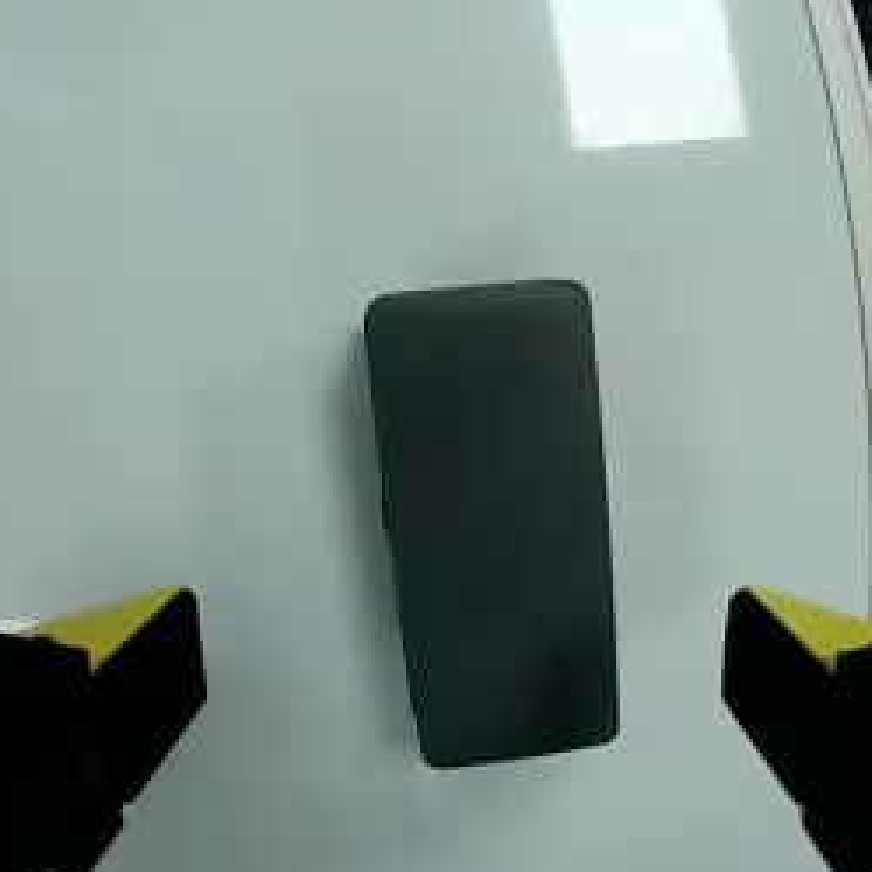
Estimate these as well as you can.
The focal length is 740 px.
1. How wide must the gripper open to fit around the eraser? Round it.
~5 centimeters
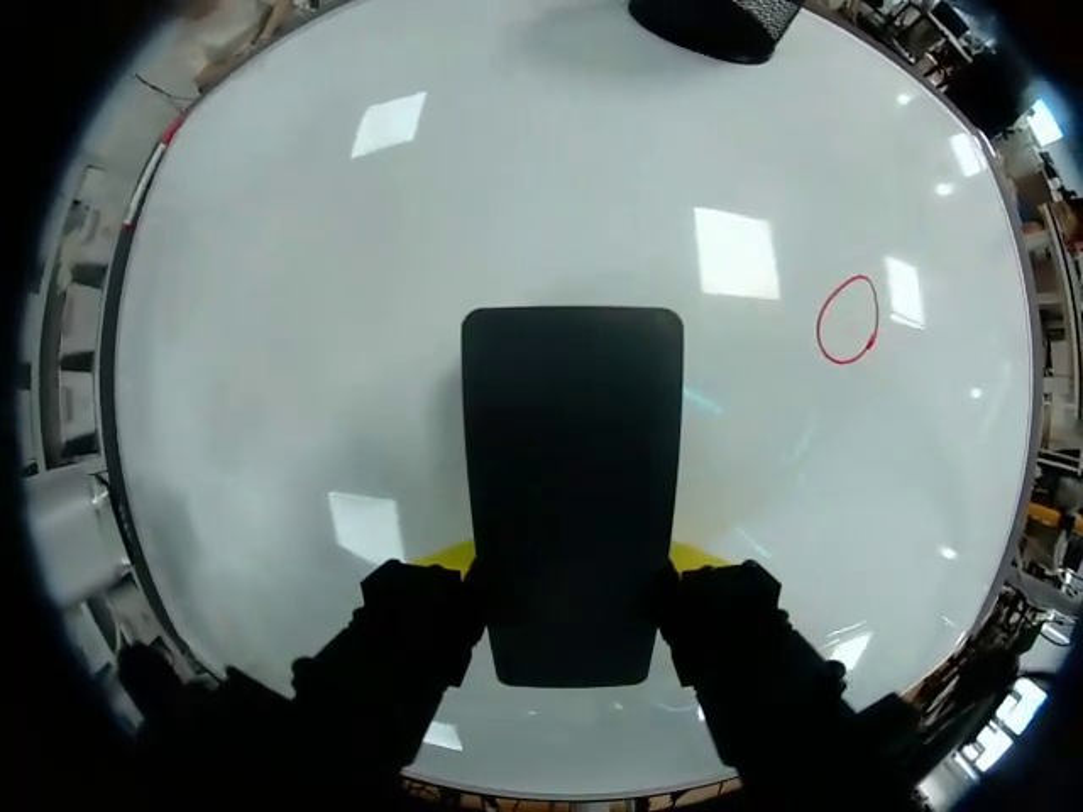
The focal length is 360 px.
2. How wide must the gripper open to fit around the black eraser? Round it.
~5 centimeters
